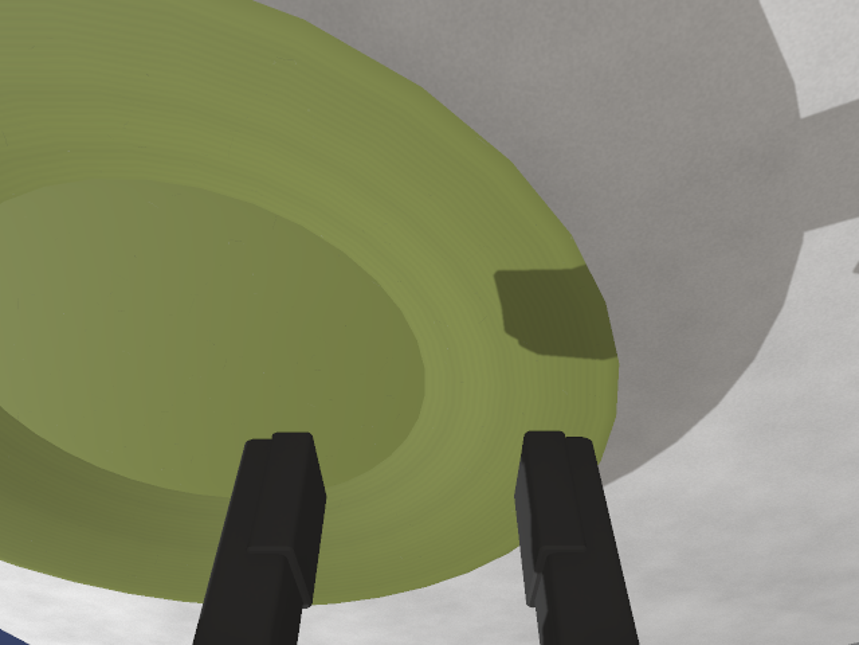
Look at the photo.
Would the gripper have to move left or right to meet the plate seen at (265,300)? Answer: left
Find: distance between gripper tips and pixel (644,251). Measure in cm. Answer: 7.0 cm
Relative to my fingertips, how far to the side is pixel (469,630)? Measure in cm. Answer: 2.2 cm right
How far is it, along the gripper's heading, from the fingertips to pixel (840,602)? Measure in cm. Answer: 4.0 cm
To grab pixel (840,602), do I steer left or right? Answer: right
